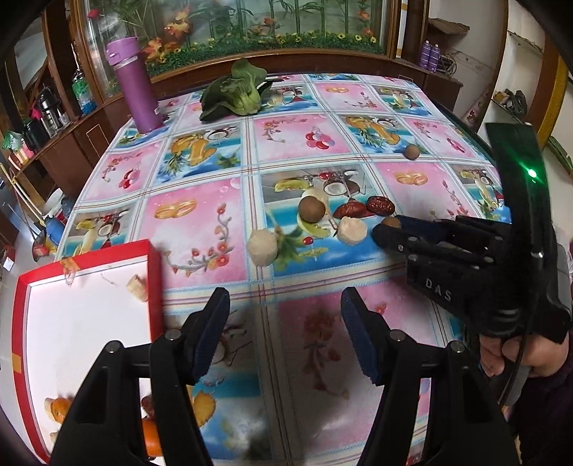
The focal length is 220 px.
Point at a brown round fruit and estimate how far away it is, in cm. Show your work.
Position in the image: (311, 209)
Endpoints: (299, 202), (322, 217)
Span in pixels = √((322 − 299)² + (217 − 202)²) = 27 px
Physical span ≈ 2.5 cm
Depth = focal length × physical span ÷ span in pixels = 220 × 2.5 ÷ 27 = 20.4 cm
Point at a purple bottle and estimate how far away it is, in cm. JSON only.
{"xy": [140, 102], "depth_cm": 30.2}
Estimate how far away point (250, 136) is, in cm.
30.2
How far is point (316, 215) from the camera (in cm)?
19.8
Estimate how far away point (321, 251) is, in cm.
19.2
